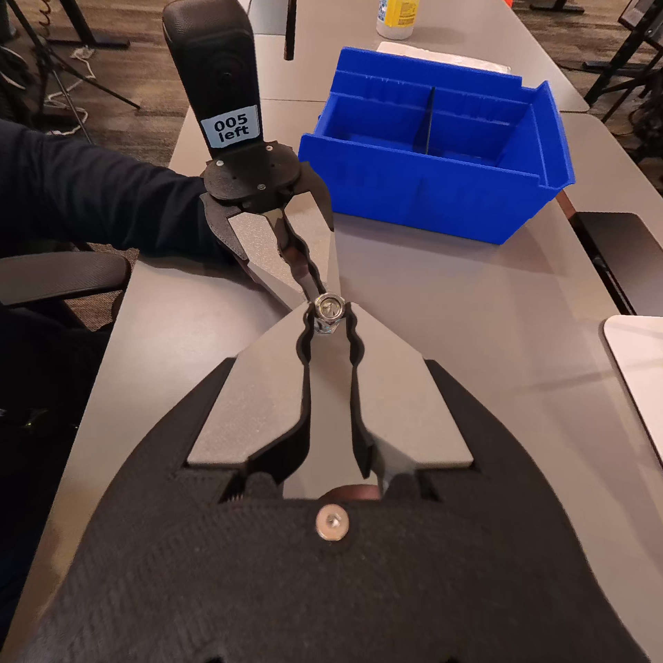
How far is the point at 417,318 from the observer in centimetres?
31.7

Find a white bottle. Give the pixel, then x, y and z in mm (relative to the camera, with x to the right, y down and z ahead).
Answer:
(396,18), at (142, -681, 605)

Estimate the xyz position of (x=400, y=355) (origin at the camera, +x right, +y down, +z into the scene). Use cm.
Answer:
(2.4, 0.8, 9.7)

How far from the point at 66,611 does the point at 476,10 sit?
1.217 m

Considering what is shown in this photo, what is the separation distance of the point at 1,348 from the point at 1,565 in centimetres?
21.8

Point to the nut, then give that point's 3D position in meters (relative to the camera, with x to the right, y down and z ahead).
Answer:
[328,309], at (-0.002, -0.012, 0.151)

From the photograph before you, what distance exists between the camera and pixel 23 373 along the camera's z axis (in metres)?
0.289

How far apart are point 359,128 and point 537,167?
0.270m

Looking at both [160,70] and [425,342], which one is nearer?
[425,342]

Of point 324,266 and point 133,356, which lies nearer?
point 324,266

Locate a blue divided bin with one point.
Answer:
(430, 150)

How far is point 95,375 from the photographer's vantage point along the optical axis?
0.383 m

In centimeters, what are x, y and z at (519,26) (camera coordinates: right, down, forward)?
(47.9, -77.7, 70.8)

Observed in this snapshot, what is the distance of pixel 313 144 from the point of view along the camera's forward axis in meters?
0.295

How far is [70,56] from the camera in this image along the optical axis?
6.551ft

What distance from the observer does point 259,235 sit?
0.635 feet

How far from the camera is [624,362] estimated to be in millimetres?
301

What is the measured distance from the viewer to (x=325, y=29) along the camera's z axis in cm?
64.0

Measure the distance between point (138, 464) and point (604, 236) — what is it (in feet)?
1.847

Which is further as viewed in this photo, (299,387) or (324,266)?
(324,266)
